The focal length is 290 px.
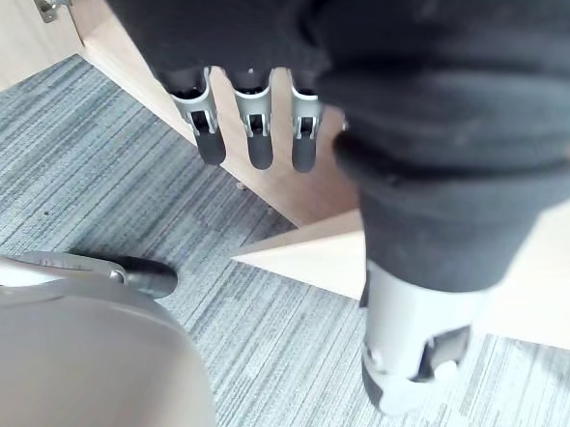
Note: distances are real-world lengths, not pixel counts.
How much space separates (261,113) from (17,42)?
50.5 centimetres

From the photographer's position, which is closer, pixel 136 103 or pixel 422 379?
pixel 422 379

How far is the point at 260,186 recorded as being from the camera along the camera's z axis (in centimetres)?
62.1

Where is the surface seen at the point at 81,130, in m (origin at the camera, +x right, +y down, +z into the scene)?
(-0.377, -0.154, 0.558)

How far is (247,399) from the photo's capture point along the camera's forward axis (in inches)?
22.65

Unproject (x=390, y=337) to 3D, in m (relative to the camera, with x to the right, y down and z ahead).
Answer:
(0.024, 0.028, 0.066)

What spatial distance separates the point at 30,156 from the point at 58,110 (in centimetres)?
9.8

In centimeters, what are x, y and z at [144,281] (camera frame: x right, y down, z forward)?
(-24.9, 12.1, 52.7)

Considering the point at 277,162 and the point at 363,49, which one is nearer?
the point at 363,49

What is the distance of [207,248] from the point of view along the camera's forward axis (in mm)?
598

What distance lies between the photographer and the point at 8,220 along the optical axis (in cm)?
49.9

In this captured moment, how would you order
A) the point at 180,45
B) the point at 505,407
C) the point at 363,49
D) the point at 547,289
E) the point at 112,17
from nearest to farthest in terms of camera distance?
1. the point at 363,49
2. the point at 180,45
3. the point at 547,289
4. the point at 112,17
5. the point at 505,407

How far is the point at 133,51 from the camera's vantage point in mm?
548

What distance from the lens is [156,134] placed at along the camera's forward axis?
0.603m

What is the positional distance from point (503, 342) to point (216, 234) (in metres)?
0.847

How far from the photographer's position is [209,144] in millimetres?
156

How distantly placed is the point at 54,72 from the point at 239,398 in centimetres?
70.8

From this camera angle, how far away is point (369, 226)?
0.060m

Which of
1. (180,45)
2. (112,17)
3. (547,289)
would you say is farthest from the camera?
(112,17)

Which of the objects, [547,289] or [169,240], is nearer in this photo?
[547,289]

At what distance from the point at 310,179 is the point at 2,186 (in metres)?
0.546

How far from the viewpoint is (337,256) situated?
0.184 metres

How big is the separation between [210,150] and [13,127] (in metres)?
0.577
